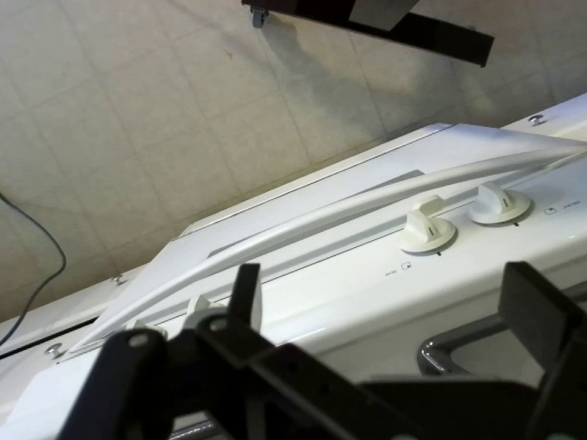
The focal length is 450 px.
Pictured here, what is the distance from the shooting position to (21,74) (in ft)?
4.379

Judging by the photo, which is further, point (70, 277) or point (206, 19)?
point (70, 277)

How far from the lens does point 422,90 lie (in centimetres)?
123.8

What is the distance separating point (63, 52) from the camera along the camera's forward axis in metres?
1.305

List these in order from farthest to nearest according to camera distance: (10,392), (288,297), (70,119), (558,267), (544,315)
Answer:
(70,119), (10,392), (288,297), (558,267), (544,315)

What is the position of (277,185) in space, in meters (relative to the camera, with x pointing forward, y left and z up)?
(1.332, 0.046, 0.103)

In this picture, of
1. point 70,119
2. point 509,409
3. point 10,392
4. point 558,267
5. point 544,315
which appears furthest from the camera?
point 70,119

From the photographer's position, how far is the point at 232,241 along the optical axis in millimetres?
809

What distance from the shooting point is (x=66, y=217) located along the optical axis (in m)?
1.431

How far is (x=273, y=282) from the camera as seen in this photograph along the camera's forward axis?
518mm

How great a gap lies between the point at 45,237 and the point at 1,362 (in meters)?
0.610

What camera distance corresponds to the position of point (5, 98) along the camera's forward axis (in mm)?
1357

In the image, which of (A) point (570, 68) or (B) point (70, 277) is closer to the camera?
(A) point (570, 68)

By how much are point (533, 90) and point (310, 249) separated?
100.1 centimetres

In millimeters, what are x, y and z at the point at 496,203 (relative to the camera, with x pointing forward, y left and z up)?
(422, -192, 15)

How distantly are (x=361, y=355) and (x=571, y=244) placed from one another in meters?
0.206

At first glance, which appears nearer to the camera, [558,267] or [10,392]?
[558,267]

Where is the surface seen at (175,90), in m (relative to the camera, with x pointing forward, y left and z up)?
(1.298, 0.339, 0.374)

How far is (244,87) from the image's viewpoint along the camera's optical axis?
1.277m

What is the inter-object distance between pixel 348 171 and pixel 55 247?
1.020m

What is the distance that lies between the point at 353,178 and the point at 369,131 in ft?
1.363

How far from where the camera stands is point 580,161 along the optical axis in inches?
18.56

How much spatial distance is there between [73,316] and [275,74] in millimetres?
810
